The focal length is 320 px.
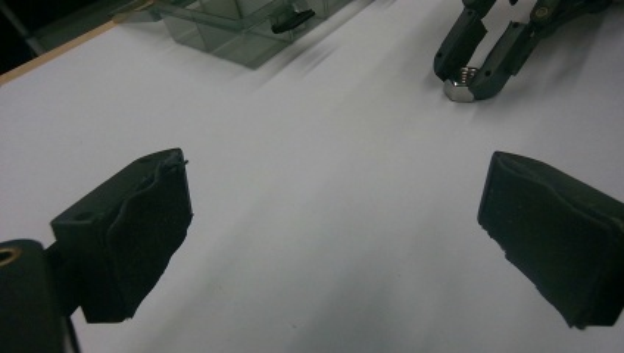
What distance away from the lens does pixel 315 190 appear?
0.172 m

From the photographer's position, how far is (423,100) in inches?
8.14

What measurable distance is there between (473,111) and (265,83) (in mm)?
149

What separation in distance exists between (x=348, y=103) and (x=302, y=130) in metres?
0.038

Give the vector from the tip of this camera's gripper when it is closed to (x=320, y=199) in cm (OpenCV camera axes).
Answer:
(-0.6, 1.0, 5.6)

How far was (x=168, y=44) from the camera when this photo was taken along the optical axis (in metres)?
0.329

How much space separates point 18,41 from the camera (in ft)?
4.102

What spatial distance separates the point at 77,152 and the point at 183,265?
0.146 metres

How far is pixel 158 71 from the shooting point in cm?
29.3

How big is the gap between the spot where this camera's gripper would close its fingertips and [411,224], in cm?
5.6

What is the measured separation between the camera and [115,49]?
34.3 cm

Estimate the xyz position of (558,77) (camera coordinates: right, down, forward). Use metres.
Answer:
(0.157, -0.063, 0.201)

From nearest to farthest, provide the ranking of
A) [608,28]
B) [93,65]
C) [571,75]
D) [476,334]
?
[476,334] < [571,75] < [608,28] < [93,65]

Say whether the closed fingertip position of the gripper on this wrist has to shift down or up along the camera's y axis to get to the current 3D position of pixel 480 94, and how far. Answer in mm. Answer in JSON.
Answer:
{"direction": "up", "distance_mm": 51}

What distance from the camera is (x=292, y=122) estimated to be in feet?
0.699

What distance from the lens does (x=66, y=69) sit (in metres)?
0.329

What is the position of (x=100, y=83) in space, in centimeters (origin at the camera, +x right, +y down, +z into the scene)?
(-19.8, -8.8, 29.7)

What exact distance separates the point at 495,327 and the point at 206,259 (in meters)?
0.125

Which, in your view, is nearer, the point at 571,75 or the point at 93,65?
the point at 571,75

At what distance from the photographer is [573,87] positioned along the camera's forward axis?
193 millimetres

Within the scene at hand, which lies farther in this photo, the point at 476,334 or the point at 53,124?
the point at 53,124

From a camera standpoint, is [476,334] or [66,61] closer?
[476,334]

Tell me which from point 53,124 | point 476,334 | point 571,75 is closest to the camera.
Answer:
point 476,334

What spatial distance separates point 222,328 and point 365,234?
0.074 m

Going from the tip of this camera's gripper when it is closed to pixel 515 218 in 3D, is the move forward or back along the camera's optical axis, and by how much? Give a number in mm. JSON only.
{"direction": "back", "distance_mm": 35}

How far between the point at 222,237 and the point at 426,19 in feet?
0.825

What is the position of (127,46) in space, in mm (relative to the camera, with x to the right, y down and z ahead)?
(-201, -142, 345)
